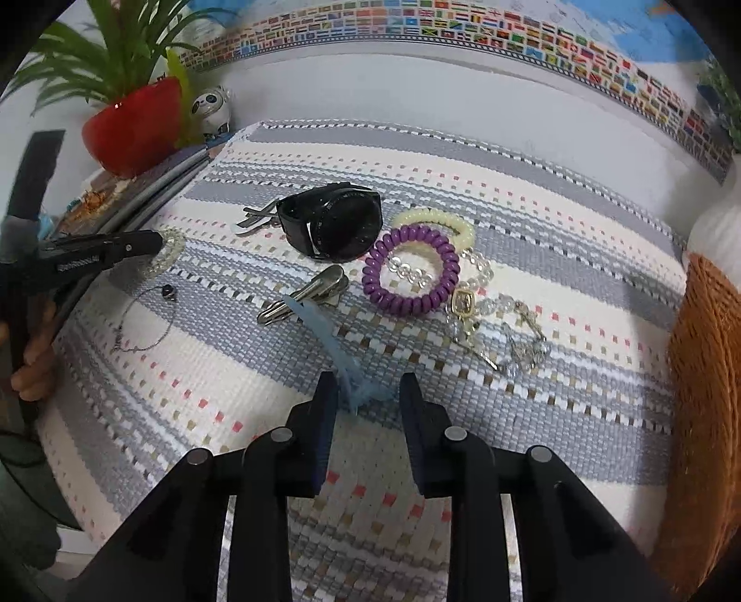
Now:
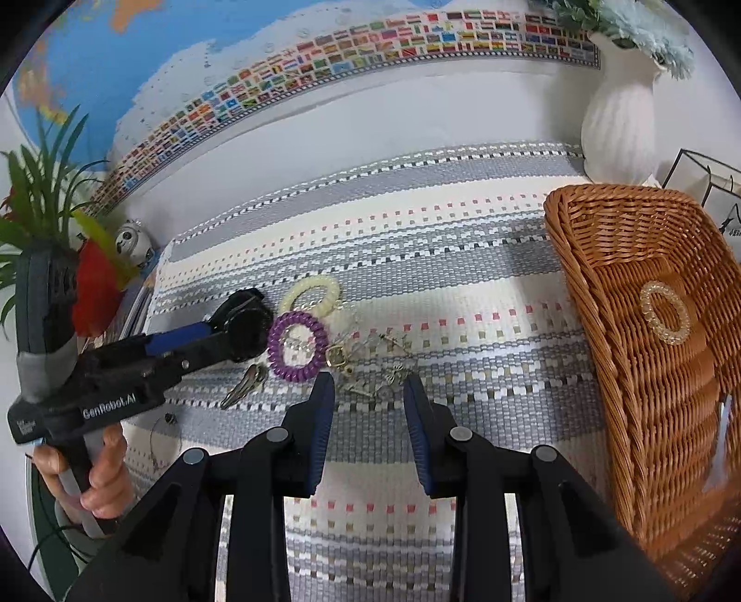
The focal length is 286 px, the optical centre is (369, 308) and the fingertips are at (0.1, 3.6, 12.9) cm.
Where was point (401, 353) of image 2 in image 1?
[530, 333]
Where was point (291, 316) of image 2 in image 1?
[418, 232]
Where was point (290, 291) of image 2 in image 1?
[405, 215]
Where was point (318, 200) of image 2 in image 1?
[453, 152]
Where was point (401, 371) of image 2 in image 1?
[532, 352]
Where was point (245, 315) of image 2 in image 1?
[356, 203]
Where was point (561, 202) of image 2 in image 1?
[700, 265]
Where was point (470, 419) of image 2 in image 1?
[576, 432]
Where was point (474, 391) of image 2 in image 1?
[592, 404]
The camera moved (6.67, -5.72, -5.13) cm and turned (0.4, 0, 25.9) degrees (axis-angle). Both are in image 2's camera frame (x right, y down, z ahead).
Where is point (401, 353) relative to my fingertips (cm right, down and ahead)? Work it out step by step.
In image 1: (530, 333)
Lens distortion: too large to triangulate
Estimated depth ≈ 19.4 cm
Right of the camera = (x − centre x) × depth ÷ focal length = (401 − 369) × 19.4 ÷ 286 = 2.2 cm
Down from the camera = (y − centre y) × depth ÷ focal length = (353 − 308) × 19.4 ÷ 286 = 3.1 cm
Offset = (right, down, depth) − fingertips = (2.2, 3.1, 19.4) − (0.1, 3.6, 12.9) = (2.1, -0.5, 6.5) cm
Would the fingertips close on that exact spot? no
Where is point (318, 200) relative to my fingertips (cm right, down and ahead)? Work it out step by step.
In image 1: (453, 152)
Lens distortion: too large to triangulate
Estimated depth ≈ 30.6 cm
Right of the camera ≈ -5.9 cm
Down from the camera ≈ -12.3 cm
Offset = (right, down, depth) − fingertips = (-5.9, -12.3, 30.6) − (0.1, 3.6, 12.9) = (-6.0, -15.9, 17.7) cm
Would the fingertips close on that exact spot? no
